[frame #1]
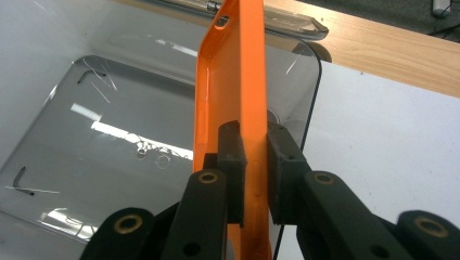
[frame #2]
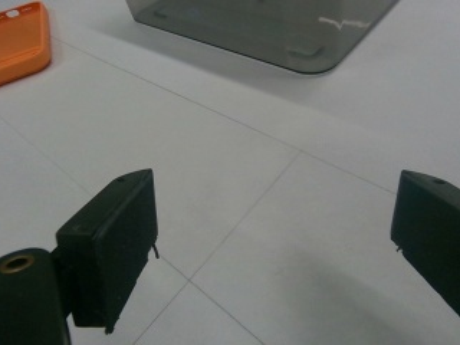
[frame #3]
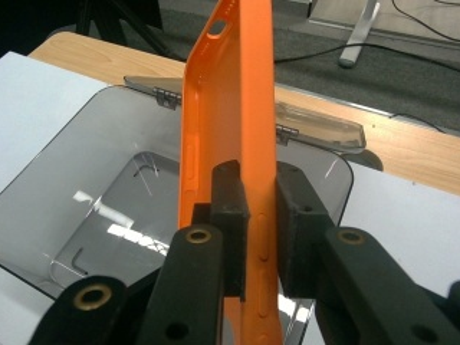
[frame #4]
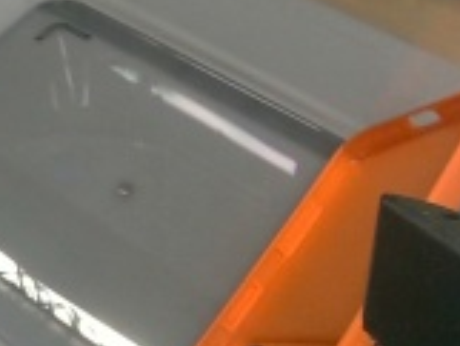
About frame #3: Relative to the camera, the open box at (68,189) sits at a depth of 28.6 cm.
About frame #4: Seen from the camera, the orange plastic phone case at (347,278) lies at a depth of 22.1 cm.
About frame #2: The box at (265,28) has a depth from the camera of 23.5 cm.
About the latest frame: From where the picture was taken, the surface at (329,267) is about 23.5 cm away.
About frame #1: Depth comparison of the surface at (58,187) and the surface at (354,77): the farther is the surface at (354,77).
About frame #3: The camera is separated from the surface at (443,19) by 151.3 cm.
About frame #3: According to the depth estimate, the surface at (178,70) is 47.8 cm from the camera.
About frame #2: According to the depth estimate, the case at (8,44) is 33.2 cm from the camera.
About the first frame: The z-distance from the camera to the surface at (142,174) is 20.9 cm.
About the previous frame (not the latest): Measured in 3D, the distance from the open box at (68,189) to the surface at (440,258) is 34.4 cm.
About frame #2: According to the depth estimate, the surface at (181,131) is 20.9 cm from the camera.
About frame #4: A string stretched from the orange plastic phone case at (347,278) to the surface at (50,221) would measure 12.2 cm.
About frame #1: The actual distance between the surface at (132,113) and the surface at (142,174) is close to 6.1 cm.
